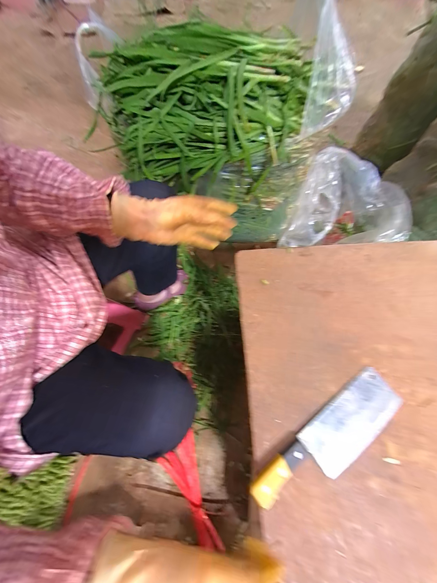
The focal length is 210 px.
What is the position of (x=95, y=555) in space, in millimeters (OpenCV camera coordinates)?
(-125, 267, 212)

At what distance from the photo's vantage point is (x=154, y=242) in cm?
34.4

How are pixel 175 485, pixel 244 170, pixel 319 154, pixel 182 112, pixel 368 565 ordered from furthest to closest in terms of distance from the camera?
pixel 319 154 > pixel 175 485 > pixel 244 170 > pixel 182 112 > pixel 368 565

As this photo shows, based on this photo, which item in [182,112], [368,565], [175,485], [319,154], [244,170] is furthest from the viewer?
[319,154]

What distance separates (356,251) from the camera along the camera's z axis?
0.450m

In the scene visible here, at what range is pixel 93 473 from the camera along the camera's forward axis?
608 mm

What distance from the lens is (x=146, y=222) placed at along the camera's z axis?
1.032 ft

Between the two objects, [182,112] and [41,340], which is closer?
[41,340]

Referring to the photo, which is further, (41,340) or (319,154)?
(319,154)

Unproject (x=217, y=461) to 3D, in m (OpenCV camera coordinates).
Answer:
(-0.002, 0.508, 0.626)

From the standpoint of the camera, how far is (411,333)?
1.254ft

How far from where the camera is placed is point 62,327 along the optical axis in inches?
13.09

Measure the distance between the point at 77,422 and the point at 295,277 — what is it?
42.8cm

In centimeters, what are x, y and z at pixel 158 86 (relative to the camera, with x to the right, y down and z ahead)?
(-11.4, -38.9, 39.7)

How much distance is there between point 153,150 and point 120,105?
11.4 centimetres

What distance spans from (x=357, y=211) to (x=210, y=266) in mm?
568

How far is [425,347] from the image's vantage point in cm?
37.3

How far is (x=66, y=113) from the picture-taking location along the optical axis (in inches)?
44.14

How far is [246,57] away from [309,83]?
0.130 m

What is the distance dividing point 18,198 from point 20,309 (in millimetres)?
149

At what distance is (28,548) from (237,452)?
0.524 metres

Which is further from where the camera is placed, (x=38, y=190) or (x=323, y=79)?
(x=323, y=79)

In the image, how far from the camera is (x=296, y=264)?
0.439 meters
